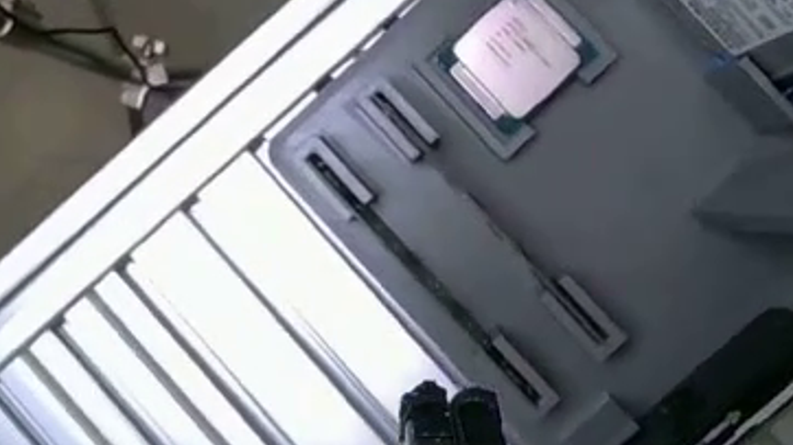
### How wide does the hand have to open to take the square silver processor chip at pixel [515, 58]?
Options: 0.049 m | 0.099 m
0.049 m

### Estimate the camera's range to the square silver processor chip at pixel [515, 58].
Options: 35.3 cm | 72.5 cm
35.3 cm

